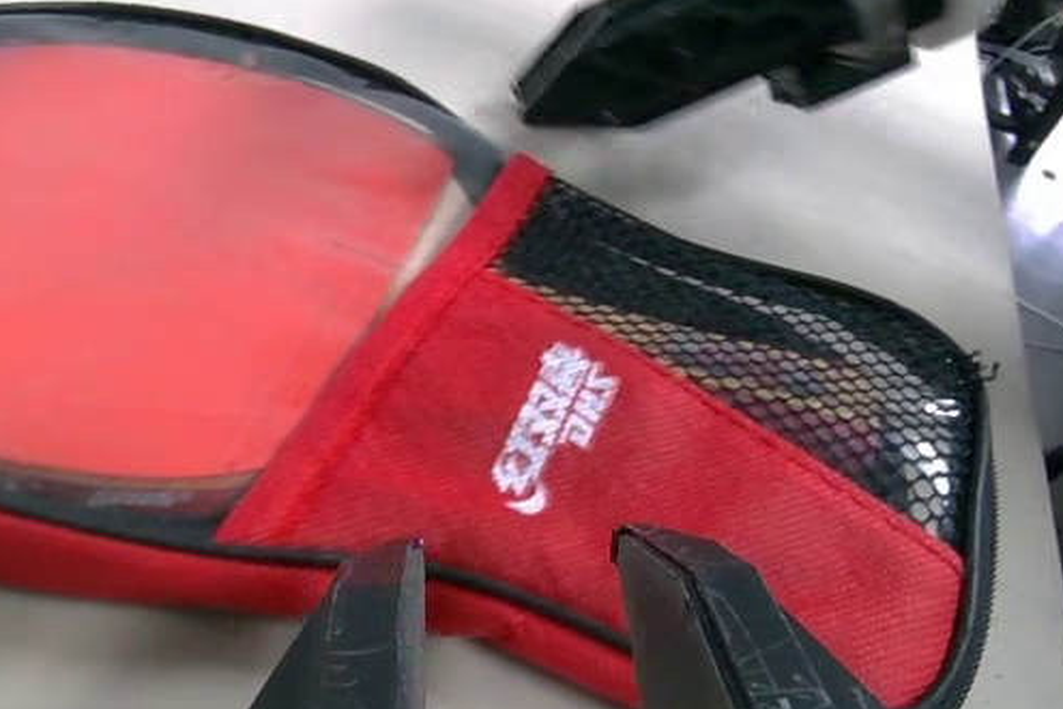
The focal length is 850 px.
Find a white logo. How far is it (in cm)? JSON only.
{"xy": [565, 404], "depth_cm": 15.5}
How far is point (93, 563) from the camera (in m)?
0.126
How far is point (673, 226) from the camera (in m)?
0.223
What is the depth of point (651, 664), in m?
0.089
